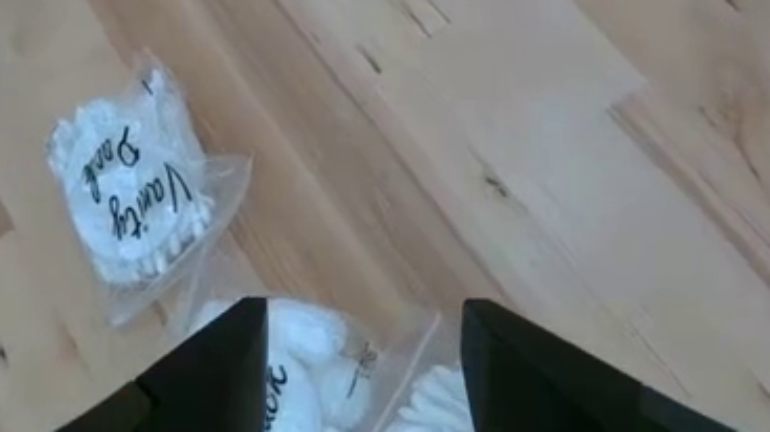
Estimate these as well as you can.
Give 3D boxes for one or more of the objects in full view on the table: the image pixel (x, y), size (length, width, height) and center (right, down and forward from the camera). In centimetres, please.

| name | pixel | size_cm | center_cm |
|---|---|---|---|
| clear plastic bag | [145, 202] | [8.9, 7.9, 4.1] | [-10.6, -0.9, 28.0] |

